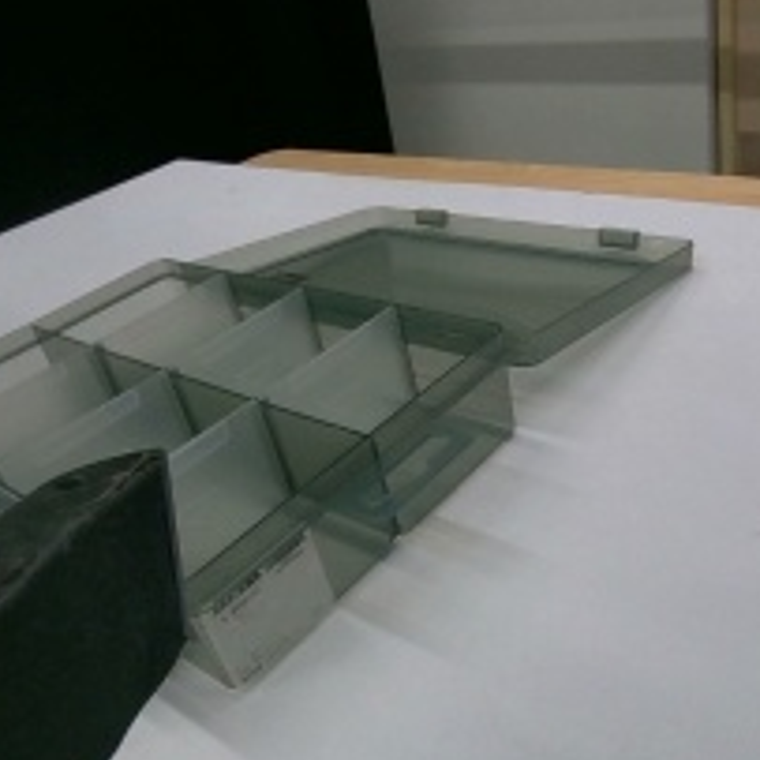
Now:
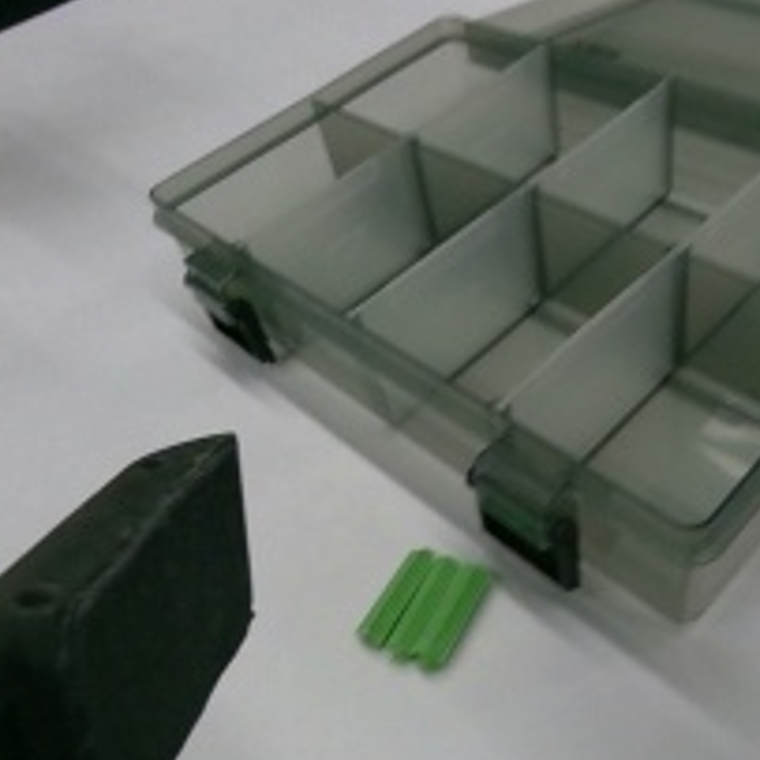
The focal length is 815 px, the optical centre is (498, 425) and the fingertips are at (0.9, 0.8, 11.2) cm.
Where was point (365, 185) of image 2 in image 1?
[50, 383]
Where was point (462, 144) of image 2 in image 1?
[136, 347]
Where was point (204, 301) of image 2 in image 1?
out of view
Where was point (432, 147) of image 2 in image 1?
[112, 351]
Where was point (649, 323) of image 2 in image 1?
[247, 460]
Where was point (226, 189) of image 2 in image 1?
out of view
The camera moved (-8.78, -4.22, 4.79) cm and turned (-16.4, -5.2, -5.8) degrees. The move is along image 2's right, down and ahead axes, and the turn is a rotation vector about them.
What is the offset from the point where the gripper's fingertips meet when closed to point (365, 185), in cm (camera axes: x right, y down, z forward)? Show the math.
In image 1: (50, 383)
Lens distortion: small
Without the rotation = (50, 383) rotated by (16.4, 5.2, 5.8) degrees = (136, 103)
Disparity in x = 136 - 365 = -229 px
Pixels from centre = 136 - 498 = -362 px
Depth = (focal length * move right - pixels from centre * move ahead) / disparity = (815 * (-8.78) - (-362) * 4.79) / (-229) = (-7155.7 - (-1733.98)) / (-229) = -5421.72 / (-229) = 23.7 cm
Right of the camera = (x - centre x) * depth / focal length = (365 - 498) * 23.7 / 815 = -3.9 cm
Down from the camera = (y - centre y) * depth / focal length = (185 - 425) * 23.7 / 815 = -7.0 cm
From the fingertips = (right, down, depth) - fingertips = (-3.9, -7.0, 23.7) - (0.9, 0.8, 11.2) = (-4.8, -7.8, 12.5) cm
Between the fingers? no
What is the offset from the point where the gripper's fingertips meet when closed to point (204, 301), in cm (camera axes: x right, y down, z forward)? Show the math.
In image 1: out of view, so can't triangulate
Depth: about 23.3 cm
Right of the camera = (x - centre x) * depth / focal length = (204 - 498) * 23.3 / 815 = -8.4 cm
Down from the camera = (y - centre y) * depth / focal length = (301 - 425) * 23.3 / 815 = -3.5 cm
From the fingertips = (right, down, depth) - fingertips = (-8.4, -3.5, 23.3) - (0.9, 0.8, 11.2) = (-9.3, -4.3, 12.1) cm
Between the fingers? no
